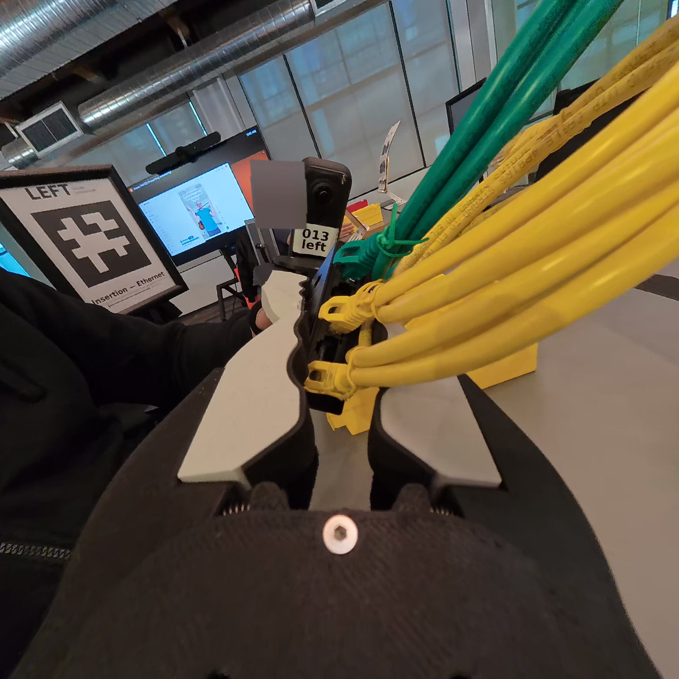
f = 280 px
[INFO] the spot at (291,43) distance from viewpoint: 147.2 inches
[INFO] the spot at (441,589) distance from viewpoint: 1.7 inches
[INFO] the spot at (367,312) distance from viewpoint: 4.0 inches
[INFO] the spot at (62,445) distance from viewpoint: 10.0 inches
[INFO] the spot at (26,55) distance from viewpoint: 88.8 inches
[INFO] the spot at (445,261) distance from viewpoint: 2.5 inches
[INFO] camera range to the spot at (483,194): 3.2 inches
